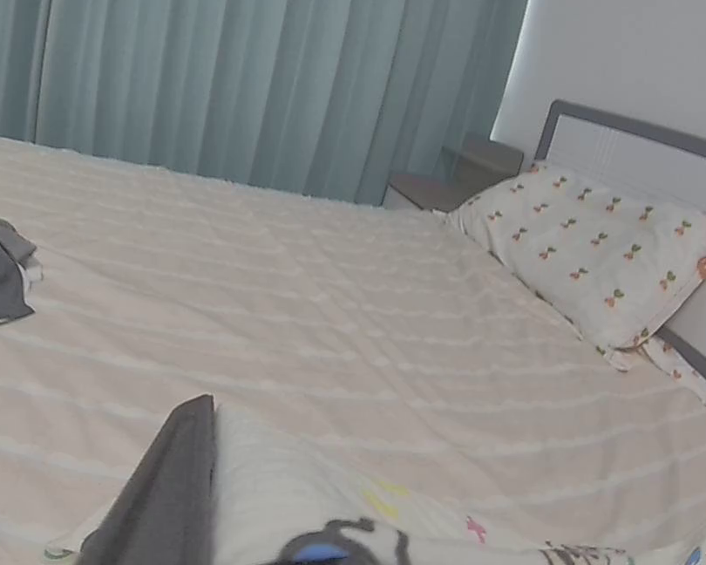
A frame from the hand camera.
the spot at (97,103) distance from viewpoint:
46.9 inches
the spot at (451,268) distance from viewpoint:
42.3 inches
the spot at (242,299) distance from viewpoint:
27.3 inches
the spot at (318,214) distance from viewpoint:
45.5 inches
